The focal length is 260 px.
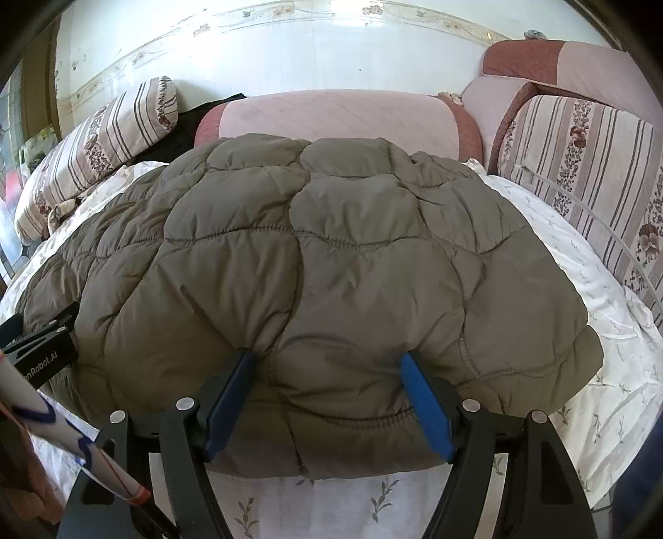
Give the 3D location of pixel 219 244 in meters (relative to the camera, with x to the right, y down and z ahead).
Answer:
(-0.062, -0.024, 0.136)

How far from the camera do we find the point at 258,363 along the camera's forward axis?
10.8 centimetres

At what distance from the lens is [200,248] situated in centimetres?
13.4

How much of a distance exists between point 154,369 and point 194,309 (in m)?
0.037

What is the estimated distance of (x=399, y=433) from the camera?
9.3cm

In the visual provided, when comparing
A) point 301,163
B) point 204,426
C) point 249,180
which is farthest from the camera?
point 301,163

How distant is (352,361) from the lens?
0.105 metres

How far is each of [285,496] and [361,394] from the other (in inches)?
3.49

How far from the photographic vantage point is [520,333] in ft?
0.364

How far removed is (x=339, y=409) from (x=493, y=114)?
0.868 m

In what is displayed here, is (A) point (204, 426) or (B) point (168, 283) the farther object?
(B) point (168, 283)

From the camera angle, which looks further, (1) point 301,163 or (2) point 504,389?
(1) point 301,163

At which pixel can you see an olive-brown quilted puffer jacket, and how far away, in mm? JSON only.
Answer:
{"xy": [323, 269], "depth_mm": 130}

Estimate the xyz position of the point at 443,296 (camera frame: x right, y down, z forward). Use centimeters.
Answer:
(6.2, 0.5, 12.8)

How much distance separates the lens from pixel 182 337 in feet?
0.351

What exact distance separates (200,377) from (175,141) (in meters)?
0.809

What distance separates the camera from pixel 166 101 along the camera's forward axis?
0.482m

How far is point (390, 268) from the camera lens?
0.135 metres

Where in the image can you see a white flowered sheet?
(613,372)
